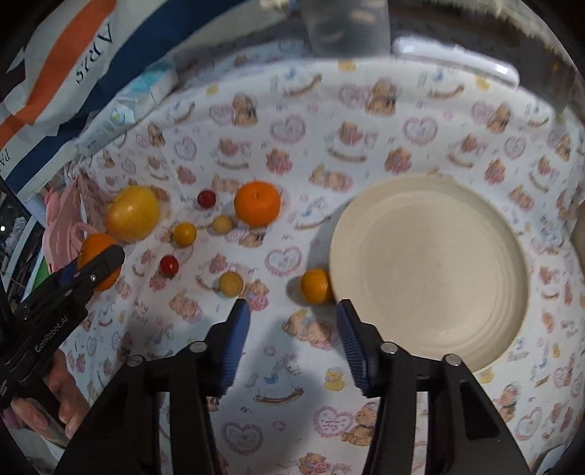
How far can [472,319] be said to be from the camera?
0.136 m

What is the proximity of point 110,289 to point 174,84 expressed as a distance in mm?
325

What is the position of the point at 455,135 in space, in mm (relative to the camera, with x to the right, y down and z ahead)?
(162, -112, 160)

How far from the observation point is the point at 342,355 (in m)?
0.156

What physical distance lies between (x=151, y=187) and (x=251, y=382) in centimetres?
31.9

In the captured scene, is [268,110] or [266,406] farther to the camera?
[268,110]

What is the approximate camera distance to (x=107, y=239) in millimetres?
144

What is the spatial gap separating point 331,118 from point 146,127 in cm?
22.7

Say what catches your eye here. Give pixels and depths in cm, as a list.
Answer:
- plate (431,270): 16.9 cm
- kumquat (315,286): 16.8 cm

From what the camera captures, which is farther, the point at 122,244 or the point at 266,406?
the point at 122,244

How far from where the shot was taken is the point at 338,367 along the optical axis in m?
0.151

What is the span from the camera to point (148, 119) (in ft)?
0.673

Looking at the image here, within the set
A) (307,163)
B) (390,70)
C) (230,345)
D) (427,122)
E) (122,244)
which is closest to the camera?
(230,345)

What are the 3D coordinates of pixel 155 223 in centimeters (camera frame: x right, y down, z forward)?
(-20.7, -3.5, 29.3)

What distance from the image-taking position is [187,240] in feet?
0.807

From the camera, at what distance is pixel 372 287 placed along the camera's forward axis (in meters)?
0.175

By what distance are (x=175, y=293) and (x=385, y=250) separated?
0.222 meters

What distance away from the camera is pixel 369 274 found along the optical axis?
0.592 ft
